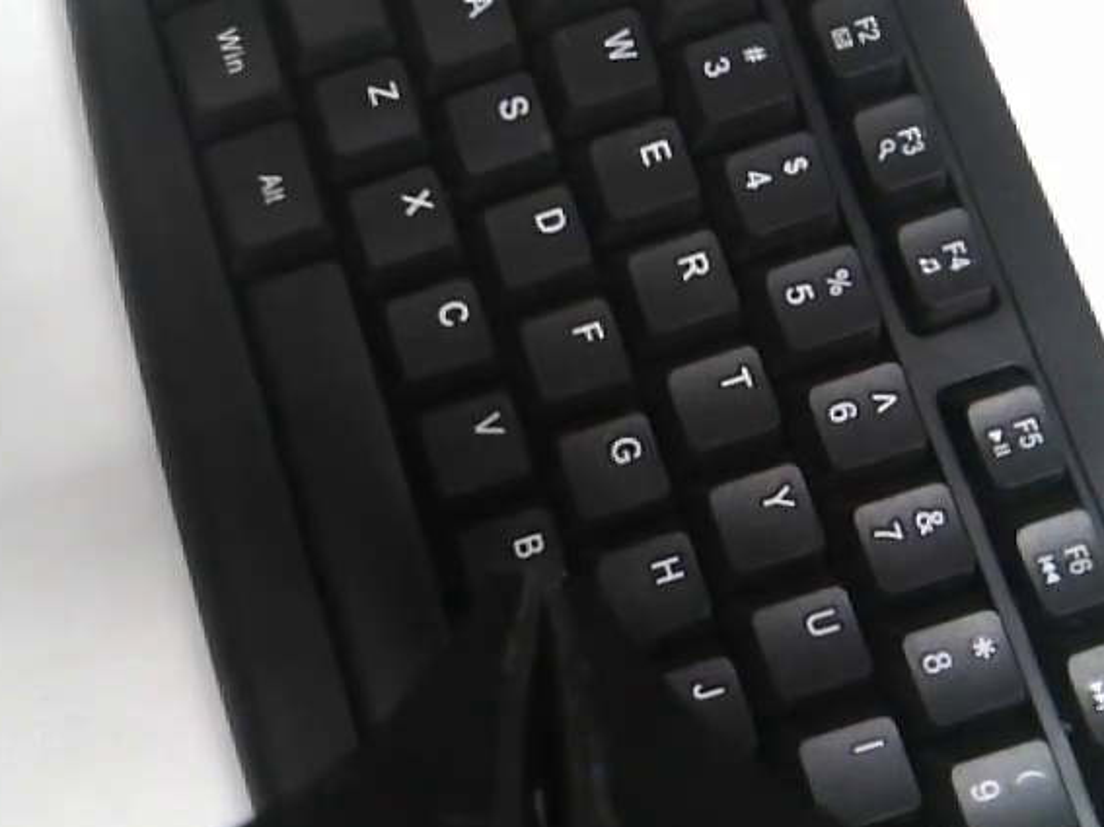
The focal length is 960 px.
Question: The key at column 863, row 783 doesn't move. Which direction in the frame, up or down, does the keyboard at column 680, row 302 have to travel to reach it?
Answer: down

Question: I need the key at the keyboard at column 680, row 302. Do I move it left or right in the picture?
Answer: left

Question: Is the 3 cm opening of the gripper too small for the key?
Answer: no

